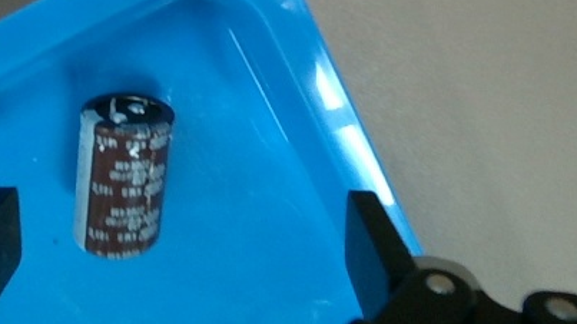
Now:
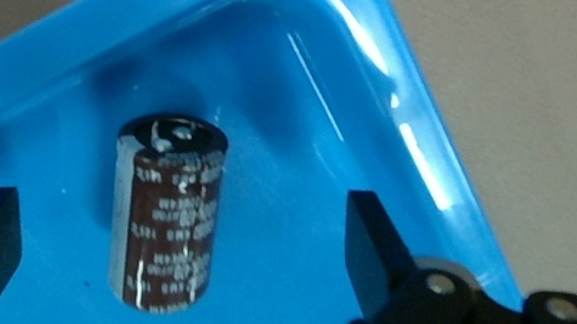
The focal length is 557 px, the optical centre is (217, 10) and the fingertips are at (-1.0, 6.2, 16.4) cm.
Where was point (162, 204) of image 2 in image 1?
[117, 166]
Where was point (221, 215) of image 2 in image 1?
[168, 176]
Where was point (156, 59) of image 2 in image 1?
[115, 45]
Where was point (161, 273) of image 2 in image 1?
[117, 224]
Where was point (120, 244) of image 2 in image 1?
[83, 201]
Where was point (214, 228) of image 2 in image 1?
[162, 187]
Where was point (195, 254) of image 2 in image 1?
[146, 209]
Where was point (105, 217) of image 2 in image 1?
[70, 178]
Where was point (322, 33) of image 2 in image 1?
[255, 28]
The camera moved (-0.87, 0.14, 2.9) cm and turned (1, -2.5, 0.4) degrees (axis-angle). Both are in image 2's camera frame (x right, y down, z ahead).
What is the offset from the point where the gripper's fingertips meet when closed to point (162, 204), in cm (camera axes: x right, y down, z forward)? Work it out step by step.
In image 1: (117, 166)
Lens distortion: small
With the camera's turn undone = (117, 166) rotated by (-1, 2.5, -0.4) degrees = (143, 176)
Shift in y = 176 - 204 = -28 px
Pixels from centre = 176 - 10 = 166 px
Depth = (focal length * move down - pixels from centre * move ahead) / shift = (557 * 0.14 - 166 * 2.9) / (-28) = (77.98 - 481.4) / (-28) = -403.42 / (-28) = 14.4 cm
Right of the camera = (x - centre x) * depth / focal length = (162 - 217) * 14.4 / 557 = -1.4 cm
Down from the camera = (y - centre y) * depth / focal length = (204 - 10) * 14.4 / 557 = 5.0 cm
Offset = (right, down, depth) - fingertips = (-1.4, 5.0, 14.4) - (-1.0, 6.2, 16.4) = (-0.4, -1.2, -2.0) cm
Would closing now pinch that exact spot? maybe
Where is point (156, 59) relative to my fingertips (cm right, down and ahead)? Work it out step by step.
In image 1: (115, 45)
Lens distortion: small
With the camera's turn undone = (115, 45) rotated by (-1, 2.5, -0.4) degrees = (140, 55)
Shift in x = 140 - 156 = -16 px
Pixels from centre = 140 - 217 = -77 px
Depth = (focal length * move right - pixels from centre * move ahead) / shift = (557 * (-0.87) - (-77) * 2.9) / (-16) = (-484.59 - (-223.3)) / (-16) = -261.29 / (-16) = 16.3 cm
Right of the camera = (x - centre x) * depth / focal length = (156 - 217) * 16.3 / 557 = -1.8 cm
Down from the camera = (y - centre y) * depth / focal length = (59 - 10) * 16.3 / 557 = 1.4 cm
Offset = (right, down, depth) - fingertips = (-1.8, 1.4, 16.3) - (-1.0, 6.2, 16.4) = (-0.8, -4.8, -0.1) cm
Would closing now pinch that exact spot? no
